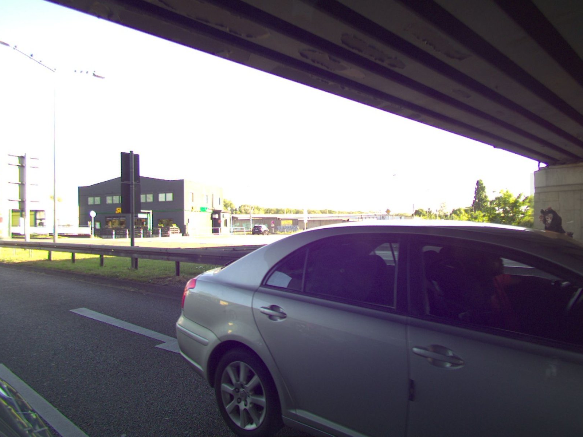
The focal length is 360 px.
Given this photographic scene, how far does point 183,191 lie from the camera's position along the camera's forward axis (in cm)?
4824

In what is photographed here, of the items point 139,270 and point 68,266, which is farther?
point 68,266

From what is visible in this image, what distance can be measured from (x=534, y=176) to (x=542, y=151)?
433 centimetres

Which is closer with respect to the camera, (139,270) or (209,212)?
(139,270)

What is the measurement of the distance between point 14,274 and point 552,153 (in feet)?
78.1

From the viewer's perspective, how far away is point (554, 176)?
20623 mm

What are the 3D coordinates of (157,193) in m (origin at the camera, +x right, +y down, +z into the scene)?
(-17.90, -3.29, 49.22)

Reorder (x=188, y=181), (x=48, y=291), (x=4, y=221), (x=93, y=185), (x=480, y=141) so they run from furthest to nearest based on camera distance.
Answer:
(x=93, y=185), (x=188, y=181), (x=4, y=221), (x=480, y=141), (x=48, y=291)

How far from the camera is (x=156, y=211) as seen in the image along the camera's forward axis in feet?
162

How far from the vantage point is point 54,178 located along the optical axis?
1945cm

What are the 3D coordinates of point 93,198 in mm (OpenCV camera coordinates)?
(-28451, -2809, 52981)

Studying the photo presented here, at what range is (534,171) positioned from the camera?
21.5 m

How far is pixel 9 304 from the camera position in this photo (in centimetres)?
715

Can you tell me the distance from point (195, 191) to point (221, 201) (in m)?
7.34

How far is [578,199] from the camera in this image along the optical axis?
19.8 m

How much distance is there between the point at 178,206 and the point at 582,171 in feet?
138

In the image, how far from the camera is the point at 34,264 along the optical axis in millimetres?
13038

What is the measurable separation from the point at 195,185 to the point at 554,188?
41.8 m

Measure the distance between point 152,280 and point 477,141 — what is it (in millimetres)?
14217

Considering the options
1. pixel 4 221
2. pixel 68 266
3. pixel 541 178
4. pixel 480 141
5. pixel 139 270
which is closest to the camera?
pixel 139 270

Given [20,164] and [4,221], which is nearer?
[20,164]

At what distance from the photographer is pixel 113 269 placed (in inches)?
426

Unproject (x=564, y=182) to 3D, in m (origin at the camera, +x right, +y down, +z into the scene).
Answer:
(15.50, -1.99, 20.29)
